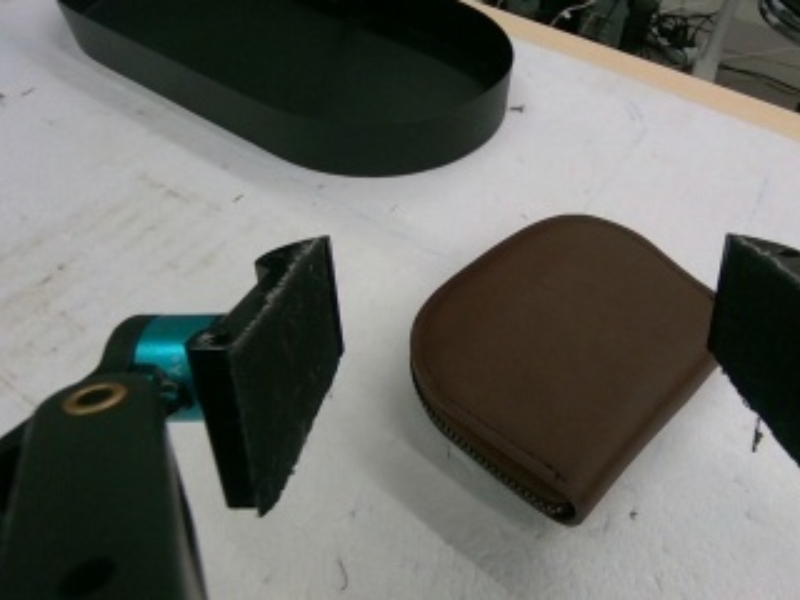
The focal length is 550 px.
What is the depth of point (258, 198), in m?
0.251
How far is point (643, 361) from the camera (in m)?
0.174
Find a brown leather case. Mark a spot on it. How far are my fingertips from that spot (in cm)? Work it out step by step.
Where the fingertips would meet: pixel (524, 331), depth ≈ 11.2 cm
Brown leather case: pixel (561, 358), depth ≈ 17.3 cm
Forward = object depth − fingertip depth = 17.3 − 11.2 = 6.1 cm
Right of the fingertips ≈ 1.6 cm
Down from the fingertips ≈ 1.2 cm
Total distance = √(forward² + right² + down²) = √(6.1² + 1.6² + 1.2²) = 6.4 cm
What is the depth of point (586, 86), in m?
0.340
